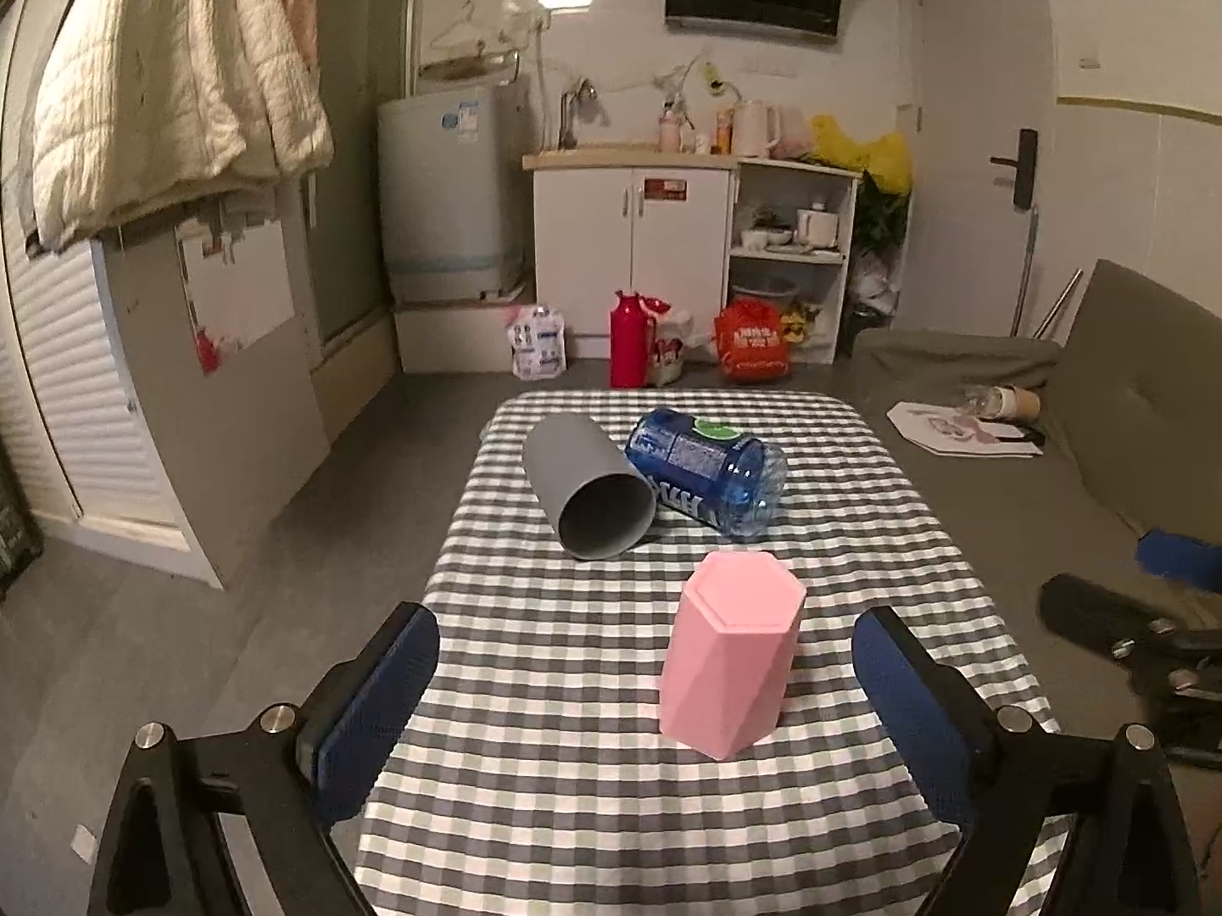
If the pink cup were pushed to the blue plastic bottle, would it move closer to the viewer or farther from the viewer?
(1) closer
(2) farther
Answer:
2
In the image, to move the blue plastic bottle to the pink cup, is the direction down or up?
(1) up
(2) down
Answer:
2
Does the blue plastic bottle measure wider than 8.9 cm?
(1) Yes
(2) No
Answer:
2
